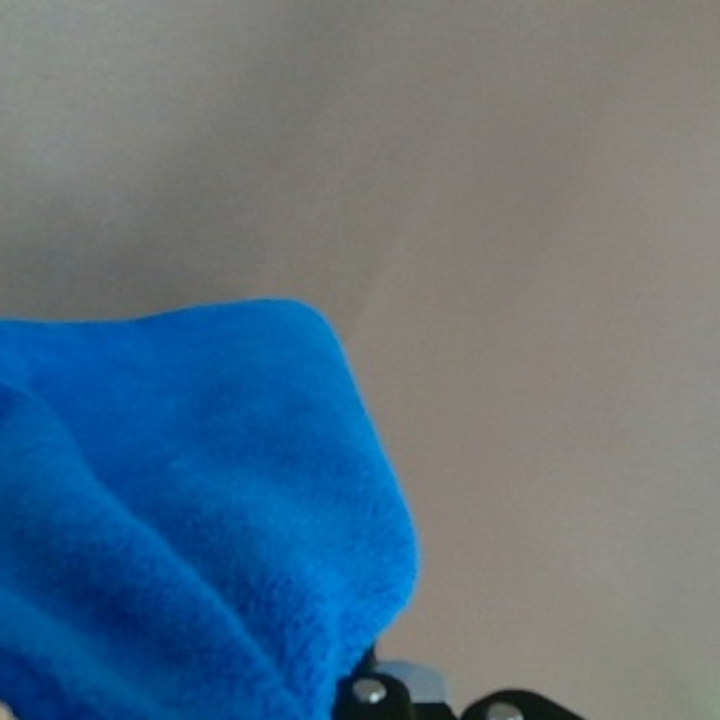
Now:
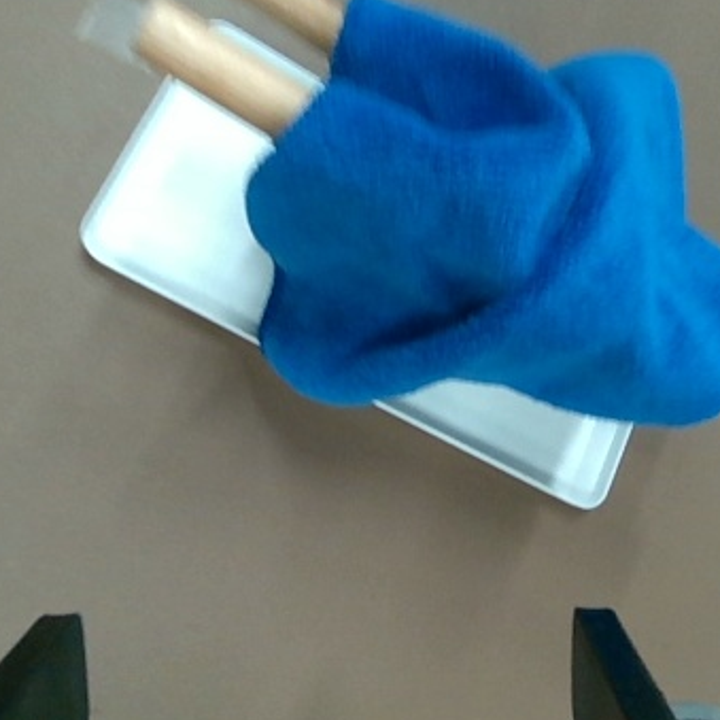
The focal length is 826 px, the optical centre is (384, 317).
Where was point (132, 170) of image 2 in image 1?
out of view
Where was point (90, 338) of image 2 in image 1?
out of view
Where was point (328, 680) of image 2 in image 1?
out of view
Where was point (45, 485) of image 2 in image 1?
out of view
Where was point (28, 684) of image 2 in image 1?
on the gripper
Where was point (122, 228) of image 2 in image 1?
out of view
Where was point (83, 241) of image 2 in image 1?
out of view
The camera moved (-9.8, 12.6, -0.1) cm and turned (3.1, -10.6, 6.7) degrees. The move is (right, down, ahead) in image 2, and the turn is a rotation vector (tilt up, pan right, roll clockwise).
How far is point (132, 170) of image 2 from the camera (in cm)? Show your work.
Match in image 1: out of view, so can't triangulate
Depth ≈ 31.1 cm
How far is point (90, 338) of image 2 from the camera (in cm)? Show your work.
Match in image 1: out of view, so can't triangulate
Depth ≈ 30.2 cm
